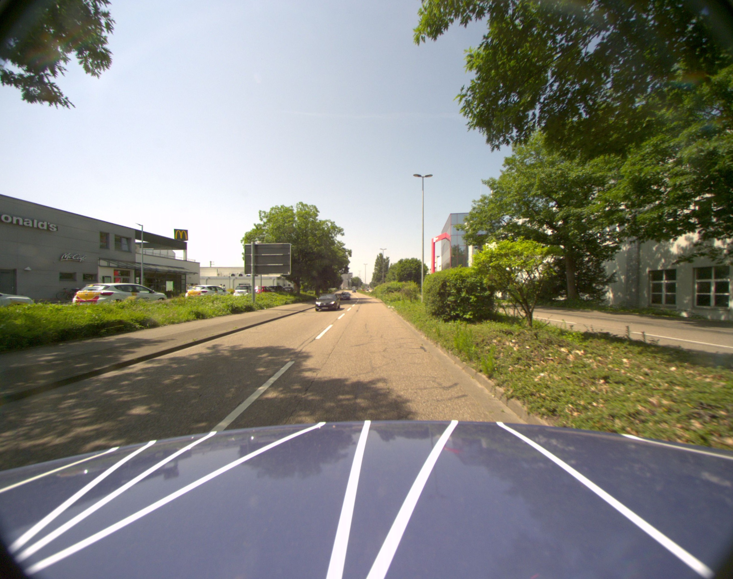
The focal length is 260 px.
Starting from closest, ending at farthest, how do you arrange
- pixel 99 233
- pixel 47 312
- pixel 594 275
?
1. pixel 47 312
2. pixel 594 275
3. pixel 99 233

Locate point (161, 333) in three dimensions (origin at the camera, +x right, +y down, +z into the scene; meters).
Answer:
(-7.67, 1.51, 9.56)

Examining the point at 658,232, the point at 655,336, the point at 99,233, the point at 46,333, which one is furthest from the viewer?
the point at 99,233

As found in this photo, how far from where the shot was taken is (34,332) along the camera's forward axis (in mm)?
6773

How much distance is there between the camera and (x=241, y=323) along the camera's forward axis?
1253 cm

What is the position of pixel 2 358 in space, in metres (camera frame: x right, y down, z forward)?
(-8.28, 1.51, 5.84)

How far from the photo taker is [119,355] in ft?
21.5

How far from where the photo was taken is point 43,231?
2068cm

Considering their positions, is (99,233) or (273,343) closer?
(273,343)

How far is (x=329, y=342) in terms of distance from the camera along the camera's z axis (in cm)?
848

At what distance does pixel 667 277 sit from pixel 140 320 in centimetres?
3918

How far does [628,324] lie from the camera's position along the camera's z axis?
1328 centimetres

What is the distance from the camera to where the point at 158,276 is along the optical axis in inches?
1372

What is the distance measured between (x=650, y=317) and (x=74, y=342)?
2611cm

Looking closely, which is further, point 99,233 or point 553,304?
point 99,233

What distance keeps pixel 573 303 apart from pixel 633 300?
7.71 m

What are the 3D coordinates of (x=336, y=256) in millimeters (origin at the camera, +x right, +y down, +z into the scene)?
(-4014, -4556, 32947)

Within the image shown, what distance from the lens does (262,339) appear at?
939 cm

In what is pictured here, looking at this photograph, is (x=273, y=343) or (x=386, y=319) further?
(x=386, y=319)

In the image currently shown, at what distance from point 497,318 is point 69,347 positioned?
14003 millimetres

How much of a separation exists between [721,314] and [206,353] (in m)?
30.9

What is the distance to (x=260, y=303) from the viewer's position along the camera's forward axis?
64.5 feet

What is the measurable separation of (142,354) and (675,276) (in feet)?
109
